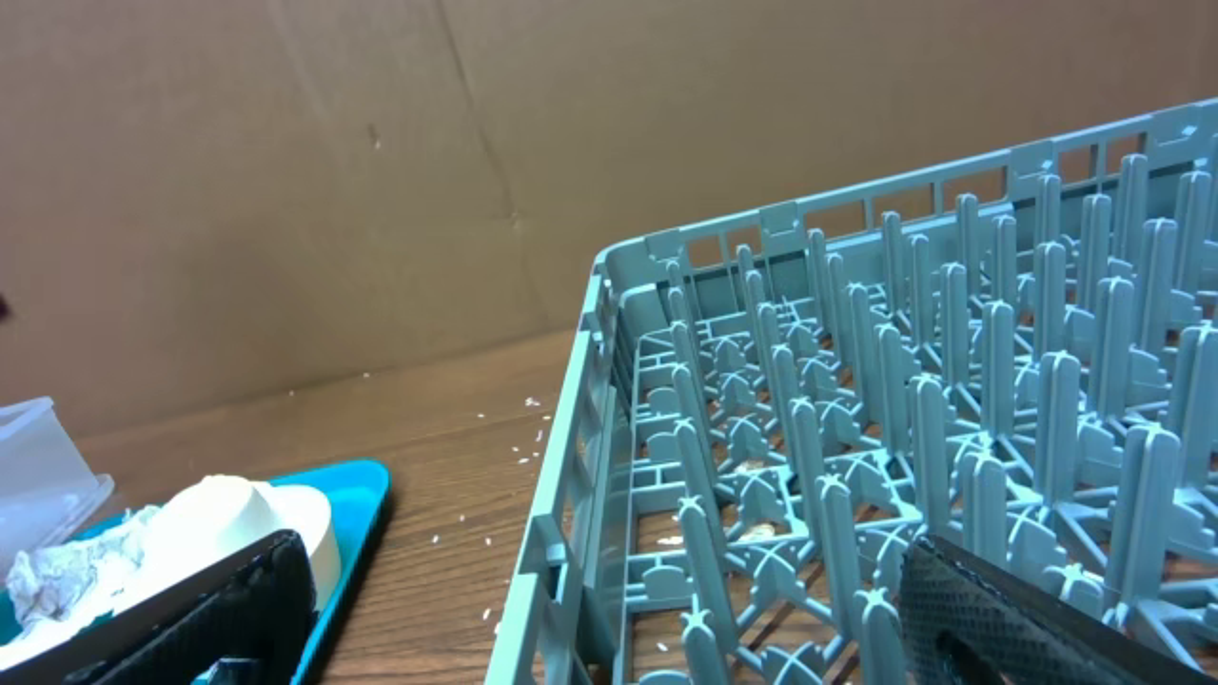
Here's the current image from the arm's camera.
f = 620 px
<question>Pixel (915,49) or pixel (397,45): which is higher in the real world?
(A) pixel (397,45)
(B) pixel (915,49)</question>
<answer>A</answer>
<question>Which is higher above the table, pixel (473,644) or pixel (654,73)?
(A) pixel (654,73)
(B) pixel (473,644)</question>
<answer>A</answer>
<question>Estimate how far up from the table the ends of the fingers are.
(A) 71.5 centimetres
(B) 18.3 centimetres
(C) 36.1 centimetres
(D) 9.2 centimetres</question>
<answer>B</answer>
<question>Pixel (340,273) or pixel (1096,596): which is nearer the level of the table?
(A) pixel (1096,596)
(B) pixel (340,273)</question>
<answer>A</answer>
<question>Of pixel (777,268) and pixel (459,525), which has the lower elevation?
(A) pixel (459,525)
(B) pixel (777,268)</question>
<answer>A</answer>
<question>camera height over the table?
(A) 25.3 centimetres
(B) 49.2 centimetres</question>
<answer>A</answer>
